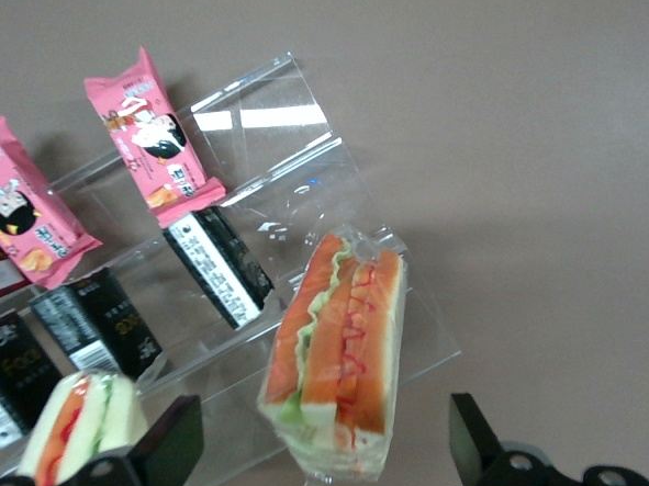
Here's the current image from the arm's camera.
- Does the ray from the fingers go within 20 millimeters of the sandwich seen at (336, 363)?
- yes
